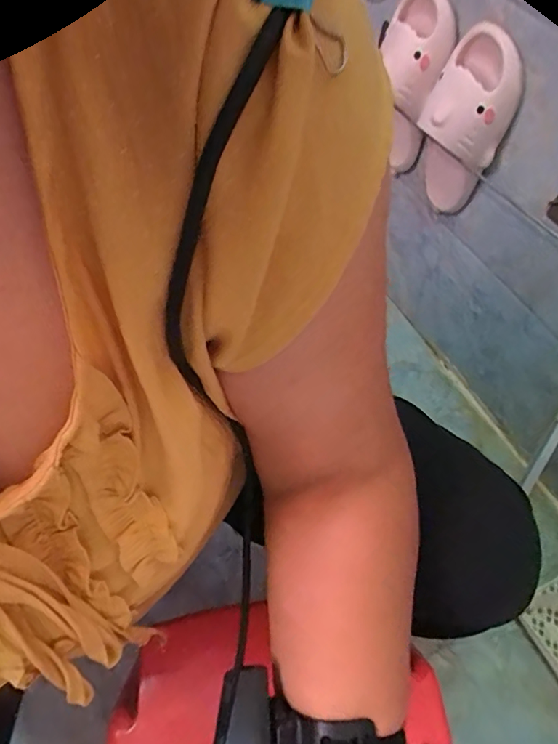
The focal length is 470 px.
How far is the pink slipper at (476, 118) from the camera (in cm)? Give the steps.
Edge pixels: (507, 33), (426, 196)
Real size across the line of sight ~ 26.1 cm
Size in the image = sqrt((507 - 426)**2 + (196 - 33)**2) = 182 px
Distance = focal length * real size / size in the image = 470 * 26.1 / 182 = 67.4 cm
